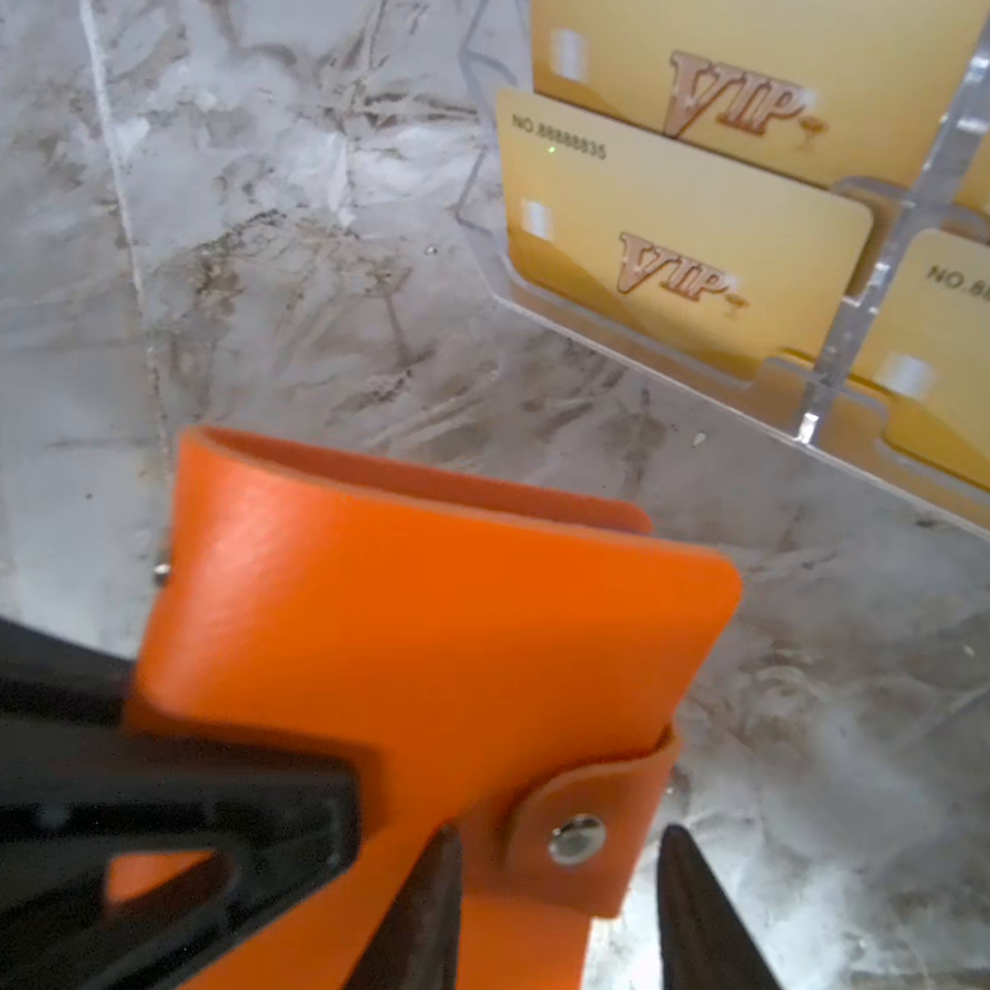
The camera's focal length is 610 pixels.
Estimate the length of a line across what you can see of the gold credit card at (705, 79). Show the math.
Physical size ≈ 8.6 cm
Edges: (534, 79), (960, 79)
Apparent size = 960 - 534 = 426 px
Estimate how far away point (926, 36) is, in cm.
9.6
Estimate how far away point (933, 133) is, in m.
0.103
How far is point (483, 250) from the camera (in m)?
0.188
